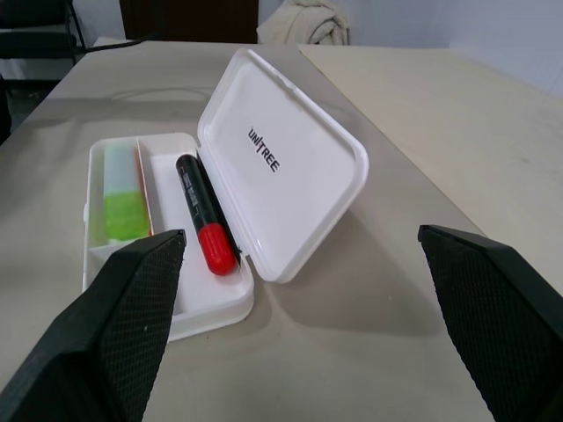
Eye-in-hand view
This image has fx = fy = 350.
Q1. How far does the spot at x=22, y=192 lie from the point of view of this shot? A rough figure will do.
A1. 27cm

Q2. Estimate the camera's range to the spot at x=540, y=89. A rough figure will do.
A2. 62cm

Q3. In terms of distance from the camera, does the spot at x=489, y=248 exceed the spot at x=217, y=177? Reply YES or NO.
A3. NO

